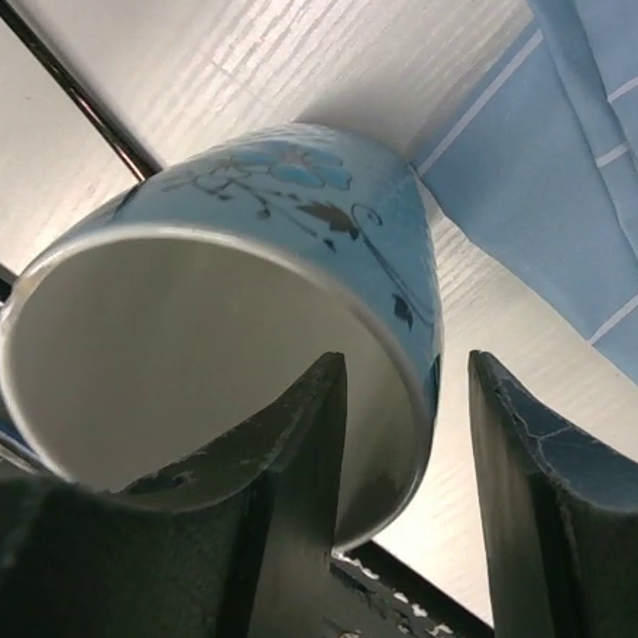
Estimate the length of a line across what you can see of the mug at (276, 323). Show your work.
Real size ≈ 7.1 cm
Edges: (31, 263), (438, 363)
Size in pixels = sqrt((438 - 31)^2 + (363 - 263)^2) = 419 px
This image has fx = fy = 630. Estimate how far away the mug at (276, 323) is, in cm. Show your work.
Depth = focal length * real size / size in pixels = 630 * 7.1 / 419 = 10.7 cm
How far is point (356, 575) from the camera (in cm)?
29.3
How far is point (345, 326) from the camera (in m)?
0.181
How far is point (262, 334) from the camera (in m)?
0.174
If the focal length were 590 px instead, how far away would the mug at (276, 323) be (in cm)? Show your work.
Depth = focal length * real size / size in pixels = 590 * 7.1 / 419 = 10.0 cm
